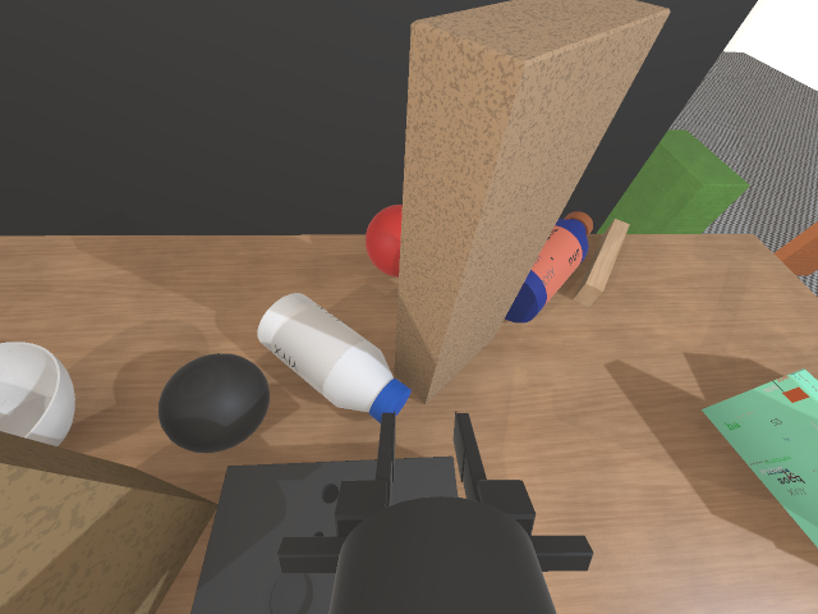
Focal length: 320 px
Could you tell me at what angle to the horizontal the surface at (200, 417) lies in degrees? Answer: 38°.
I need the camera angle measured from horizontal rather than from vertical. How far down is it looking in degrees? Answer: 54°.
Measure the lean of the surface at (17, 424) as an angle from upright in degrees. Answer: 90°.
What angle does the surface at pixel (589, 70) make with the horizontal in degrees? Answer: 90°.
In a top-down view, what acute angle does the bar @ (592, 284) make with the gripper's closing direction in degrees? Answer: 56°.
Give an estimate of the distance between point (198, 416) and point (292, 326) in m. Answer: 0.07 m.
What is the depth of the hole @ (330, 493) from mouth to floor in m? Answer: 0.01 m.
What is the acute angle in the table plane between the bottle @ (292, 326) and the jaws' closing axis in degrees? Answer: 37°.
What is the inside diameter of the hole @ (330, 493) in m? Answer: 0.01 m.
